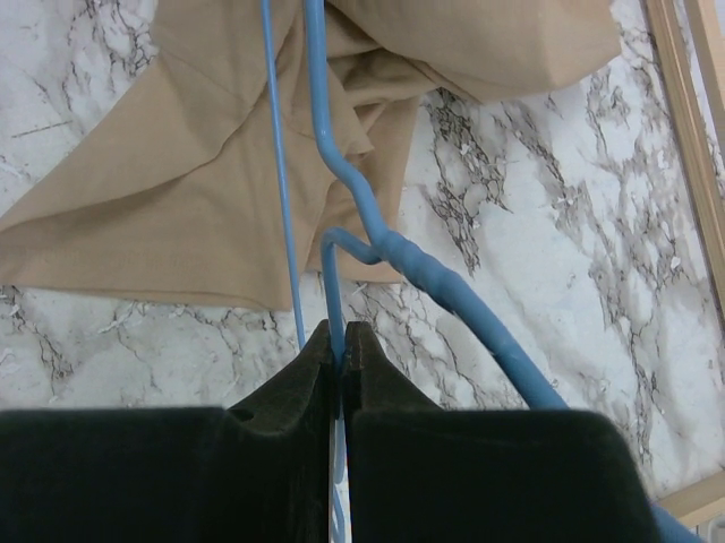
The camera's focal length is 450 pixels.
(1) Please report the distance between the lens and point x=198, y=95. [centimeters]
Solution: 24.6
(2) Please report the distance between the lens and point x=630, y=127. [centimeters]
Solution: 36.2
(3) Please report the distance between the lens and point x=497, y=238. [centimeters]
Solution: 32.5
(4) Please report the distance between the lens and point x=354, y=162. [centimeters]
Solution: 27.8
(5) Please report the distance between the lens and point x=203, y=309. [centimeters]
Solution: 27.3
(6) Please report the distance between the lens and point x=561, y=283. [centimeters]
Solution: 33.6
